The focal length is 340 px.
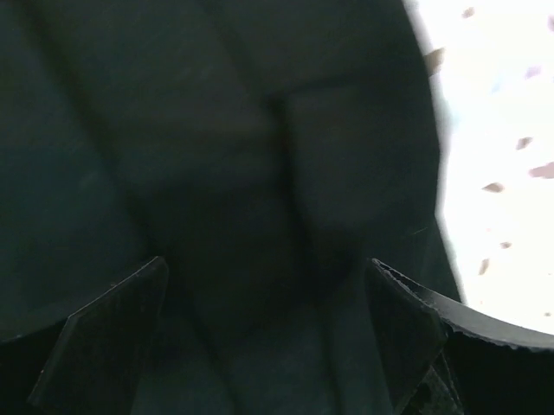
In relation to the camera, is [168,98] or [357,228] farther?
[357,228]

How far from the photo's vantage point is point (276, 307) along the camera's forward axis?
0.556 feet

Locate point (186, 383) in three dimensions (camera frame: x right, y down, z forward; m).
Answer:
(-0.047, 0.085, 0.164)

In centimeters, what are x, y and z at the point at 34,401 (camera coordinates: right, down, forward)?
(-5.2, 4.0, 6.9)

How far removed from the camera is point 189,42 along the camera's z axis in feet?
0.45

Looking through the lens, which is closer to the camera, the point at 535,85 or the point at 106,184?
the point at 106,184

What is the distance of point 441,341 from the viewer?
8.0cm

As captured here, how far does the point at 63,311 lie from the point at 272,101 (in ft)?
0.36

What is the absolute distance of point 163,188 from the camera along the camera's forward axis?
0.15 meters

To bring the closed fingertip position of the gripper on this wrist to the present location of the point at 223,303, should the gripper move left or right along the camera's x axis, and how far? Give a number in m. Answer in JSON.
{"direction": "left", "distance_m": 0.020}

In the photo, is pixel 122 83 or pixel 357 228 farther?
pixel 357 228

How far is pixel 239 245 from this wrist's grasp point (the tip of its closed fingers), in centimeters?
1.8

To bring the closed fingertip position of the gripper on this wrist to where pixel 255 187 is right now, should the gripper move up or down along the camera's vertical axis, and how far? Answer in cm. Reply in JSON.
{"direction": "up", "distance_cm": 3.5}

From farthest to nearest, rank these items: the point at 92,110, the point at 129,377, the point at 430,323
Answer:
the point at 92,110 > the point at 129,377 > the point at 430,323

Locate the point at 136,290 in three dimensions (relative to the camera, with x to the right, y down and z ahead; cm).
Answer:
(-5.1, 2.8, 11.7)

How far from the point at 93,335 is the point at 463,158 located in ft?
0.62

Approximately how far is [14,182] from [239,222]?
9.1 cm

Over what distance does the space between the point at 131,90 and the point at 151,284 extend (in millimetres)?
79

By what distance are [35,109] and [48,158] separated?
0.02 metres

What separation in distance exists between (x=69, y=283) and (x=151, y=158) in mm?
64

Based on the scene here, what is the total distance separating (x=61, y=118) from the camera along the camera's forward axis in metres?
0.13

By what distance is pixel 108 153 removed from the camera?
5.41 inches

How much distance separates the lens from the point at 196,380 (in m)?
0.17

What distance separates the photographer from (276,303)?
0.17 meters

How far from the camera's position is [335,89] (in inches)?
6.14

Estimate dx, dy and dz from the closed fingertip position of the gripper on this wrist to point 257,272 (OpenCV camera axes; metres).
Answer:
(-0.004, 0.006, 0.016)

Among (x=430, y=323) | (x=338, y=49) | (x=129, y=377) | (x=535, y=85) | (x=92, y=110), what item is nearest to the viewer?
(x=430, y=323)
